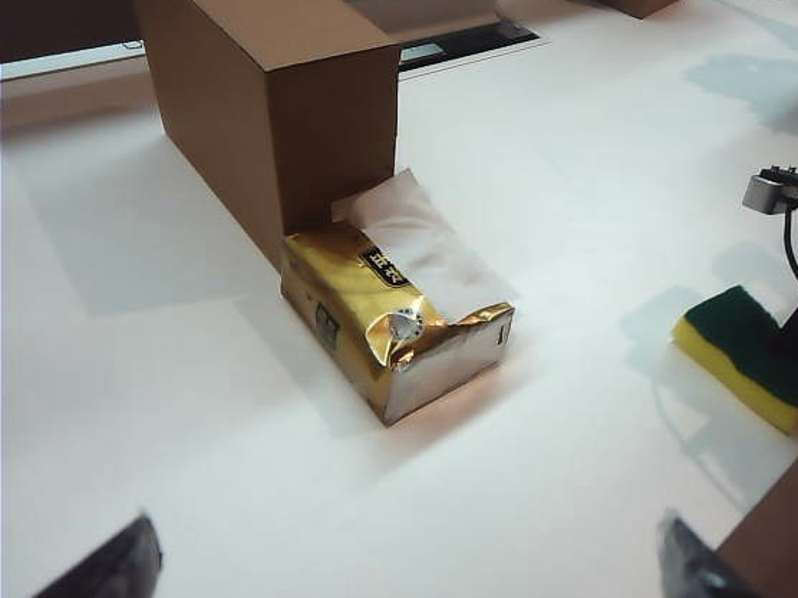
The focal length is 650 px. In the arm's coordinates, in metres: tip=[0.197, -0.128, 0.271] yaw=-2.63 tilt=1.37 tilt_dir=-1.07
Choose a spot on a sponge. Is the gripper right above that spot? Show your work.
Sponge: at (757, 354)
Where the gripper would land: below the image
Gap right in the image ~ 0.229 m
Gap up in the image ~ 0.276 m
Image right, in the arm's axes = (cos(yaw), sin(yaw)) = (cos(-2.63), sin(-2.63)) = (-0.872, -0.490)
Image up, in the arm's axes = (-sin(yaw), cos(yaw)) = (0.490, -0.872)
Move = gap right * image right + gap up * image up = 0.229 * (-0.872, -0.490) + 0.276 * (0.490, -0.872) = (-0.064, -0.353) m
New position = tip + move = (0.197, -0.128) + (-0.064, -0.353) = (0.133, -0.481) m
Length of the move = sqrt((-0.064)**2 + (-0.353)**2) = 0.359 m
Lined up (within 0.02 m)? 0.359 >= 0.02, so no
